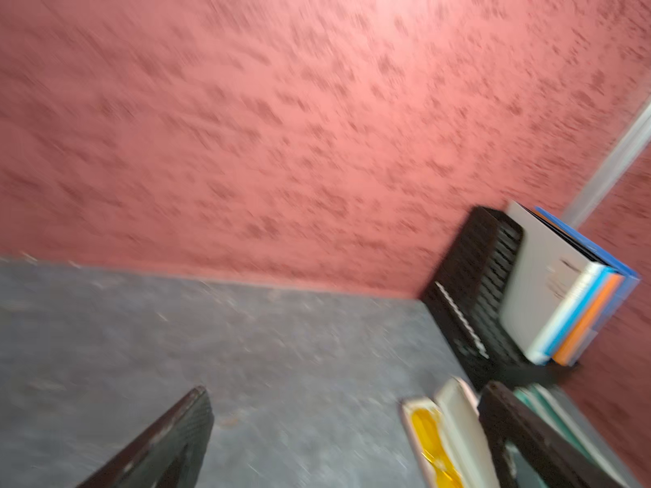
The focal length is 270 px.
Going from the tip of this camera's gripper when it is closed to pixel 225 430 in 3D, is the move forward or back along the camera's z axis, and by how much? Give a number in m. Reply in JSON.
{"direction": "forward", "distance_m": 0.273}

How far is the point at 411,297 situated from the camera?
2.380 ft

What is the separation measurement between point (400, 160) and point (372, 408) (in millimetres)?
417

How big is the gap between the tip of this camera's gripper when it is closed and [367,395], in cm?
41.8

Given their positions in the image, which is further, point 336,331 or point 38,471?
point 336,331

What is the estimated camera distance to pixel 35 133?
415 millimetres

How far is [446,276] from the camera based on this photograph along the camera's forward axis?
66.6cm

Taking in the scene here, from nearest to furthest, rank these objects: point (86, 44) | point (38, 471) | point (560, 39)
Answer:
point (38, 471)
point (86, 44)
point (560, 39)

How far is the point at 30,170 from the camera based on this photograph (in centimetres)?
43.9

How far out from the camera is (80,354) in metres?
0.40

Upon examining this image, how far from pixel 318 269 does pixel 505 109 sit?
0.49 metres

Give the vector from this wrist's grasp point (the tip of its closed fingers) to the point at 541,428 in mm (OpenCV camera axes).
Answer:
(49, -5, -28)

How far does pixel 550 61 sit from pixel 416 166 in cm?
29.5

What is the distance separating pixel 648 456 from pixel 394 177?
758 millimetres

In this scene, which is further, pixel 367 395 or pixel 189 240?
pixel 189 240

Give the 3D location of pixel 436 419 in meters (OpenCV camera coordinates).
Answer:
(0.185, 0.271, 0.439)

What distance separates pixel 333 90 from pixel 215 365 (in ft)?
1.45

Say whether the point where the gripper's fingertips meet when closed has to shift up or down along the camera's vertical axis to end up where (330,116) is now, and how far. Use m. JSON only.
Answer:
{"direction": "up", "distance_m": 0.250}

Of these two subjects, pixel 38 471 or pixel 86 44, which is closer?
pixel 38 471

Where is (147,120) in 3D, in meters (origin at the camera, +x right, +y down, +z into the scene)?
(-0.259, -0.170, 0.426)

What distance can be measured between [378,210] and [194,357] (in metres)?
0.41

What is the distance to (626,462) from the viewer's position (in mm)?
546

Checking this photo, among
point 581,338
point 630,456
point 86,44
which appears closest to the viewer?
point 86,44

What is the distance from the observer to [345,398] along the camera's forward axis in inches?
17.57

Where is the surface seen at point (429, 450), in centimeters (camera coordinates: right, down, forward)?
(15.9, 29.3, 40.5)

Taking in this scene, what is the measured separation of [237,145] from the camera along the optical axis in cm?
46.3

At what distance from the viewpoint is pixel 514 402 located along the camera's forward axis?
0.252 ft
